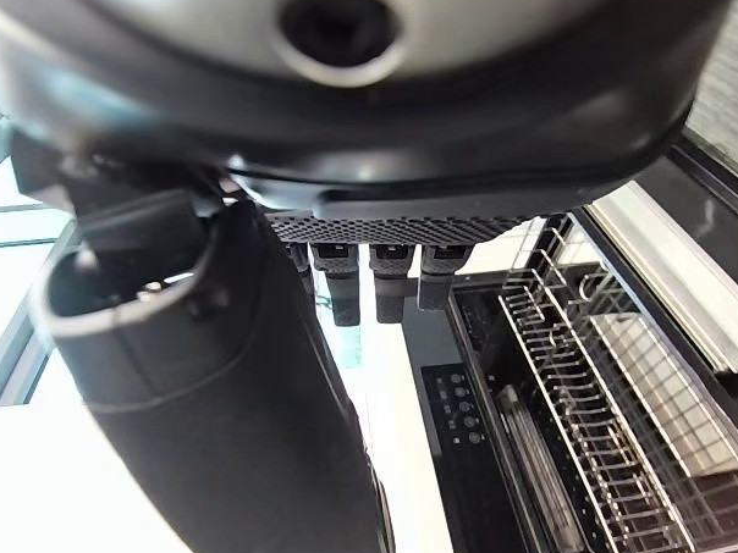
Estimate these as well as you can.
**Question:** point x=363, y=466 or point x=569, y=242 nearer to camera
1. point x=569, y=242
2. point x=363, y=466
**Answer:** 2. point x=363, y=466

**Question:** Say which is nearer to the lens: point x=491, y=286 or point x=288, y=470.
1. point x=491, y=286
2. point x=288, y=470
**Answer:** 2. point x=288, y=470

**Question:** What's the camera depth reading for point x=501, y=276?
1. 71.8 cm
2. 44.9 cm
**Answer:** 1. 71.8 cm

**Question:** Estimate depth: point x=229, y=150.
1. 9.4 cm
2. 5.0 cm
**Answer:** 2. 5.0 cm

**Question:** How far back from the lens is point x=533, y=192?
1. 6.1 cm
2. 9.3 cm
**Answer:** 1. 6.1 cm

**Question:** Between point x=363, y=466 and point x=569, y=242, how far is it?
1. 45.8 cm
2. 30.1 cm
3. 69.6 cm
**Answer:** 3. 69.6 cm

